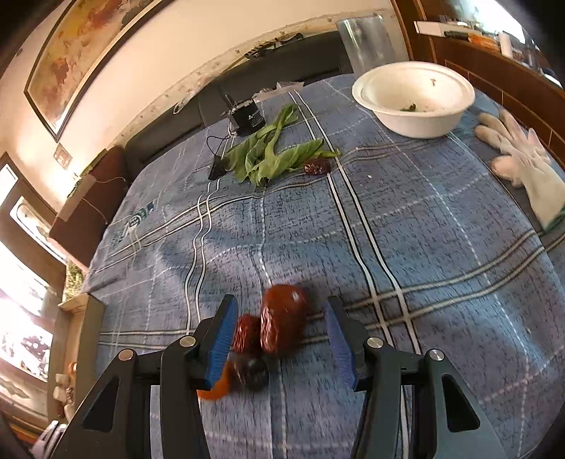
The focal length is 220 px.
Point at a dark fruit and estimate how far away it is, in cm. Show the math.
Location: (283, 309)
Opposite edges: (261, 318), (305, 322)
Apparent size = sqrt((305 - 261)^2 + (322 - 318)^2) = 44 px
Physical size ≈ 2.7 cm
Distance from the camera = focal length * physical size / apparent size = 220 * 2.7 / 44 = 13.5 cm
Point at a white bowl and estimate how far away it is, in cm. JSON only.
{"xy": [389, 88], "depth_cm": 20.4}
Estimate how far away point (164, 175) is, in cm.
44.9
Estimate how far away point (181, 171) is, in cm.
40.7
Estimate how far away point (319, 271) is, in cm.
14.5
